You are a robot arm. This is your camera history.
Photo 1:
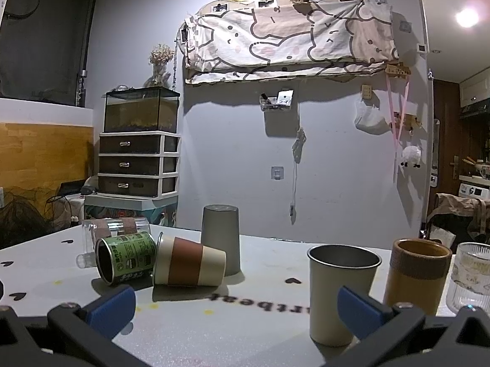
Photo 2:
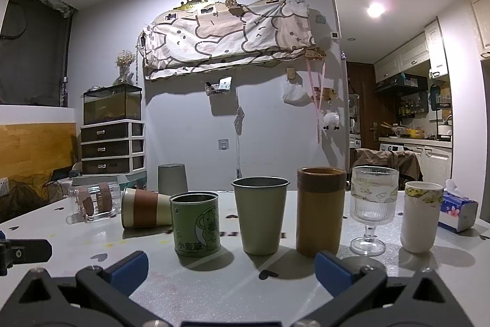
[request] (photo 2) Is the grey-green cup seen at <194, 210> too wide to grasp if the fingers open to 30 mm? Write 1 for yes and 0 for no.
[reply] 1
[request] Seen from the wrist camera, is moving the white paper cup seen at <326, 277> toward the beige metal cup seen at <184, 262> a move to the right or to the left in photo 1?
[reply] Left.
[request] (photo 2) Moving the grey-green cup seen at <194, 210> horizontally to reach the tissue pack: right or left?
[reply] Right.
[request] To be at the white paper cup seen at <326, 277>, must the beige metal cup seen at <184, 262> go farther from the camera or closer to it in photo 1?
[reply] Closer.
